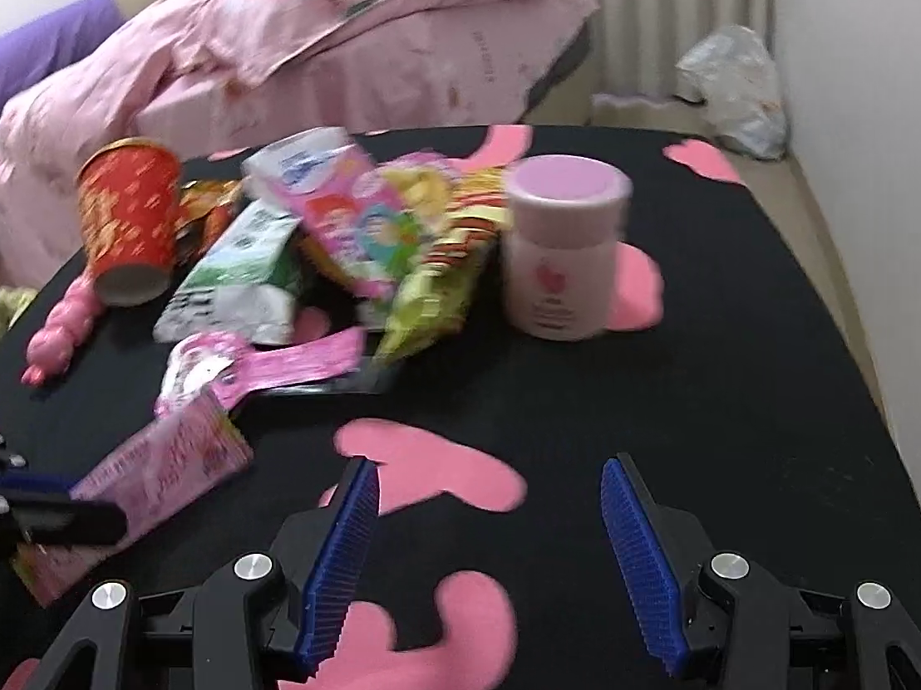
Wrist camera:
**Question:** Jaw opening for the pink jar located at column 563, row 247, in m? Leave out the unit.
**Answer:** 0.047

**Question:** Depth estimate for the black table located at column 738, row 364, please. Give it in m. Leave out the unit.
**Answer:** 0.202

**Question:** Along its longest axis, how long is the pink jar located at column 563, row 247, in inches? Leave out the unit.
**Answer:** 3.1

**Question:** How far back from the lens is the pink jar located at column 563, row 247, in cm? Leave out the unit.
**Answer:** 19.3

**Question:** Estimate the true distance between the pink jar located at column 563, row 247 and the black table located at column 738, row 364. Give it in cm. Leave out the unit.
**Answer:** 9.1

